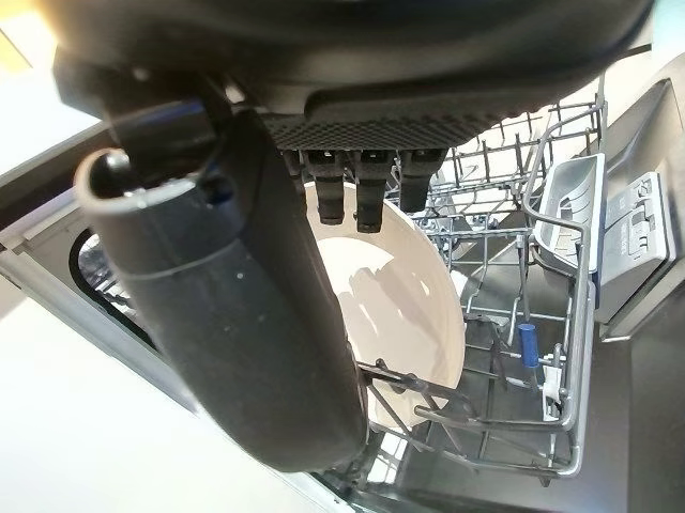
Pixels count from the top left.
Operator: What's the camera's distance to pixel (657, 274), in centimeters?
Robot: 22.1 cm
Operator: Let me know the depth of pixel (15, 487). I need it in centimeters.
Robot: 18.8 cm
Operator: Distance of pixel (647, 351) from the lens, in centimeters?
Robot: 22.7 cm
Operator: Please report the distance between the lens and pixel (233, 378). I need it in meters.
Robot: 0.063 m
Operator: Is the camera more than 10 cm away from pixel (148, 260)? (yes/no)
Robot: no
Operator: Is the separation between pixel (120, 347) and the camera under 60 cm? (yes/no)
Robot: yes
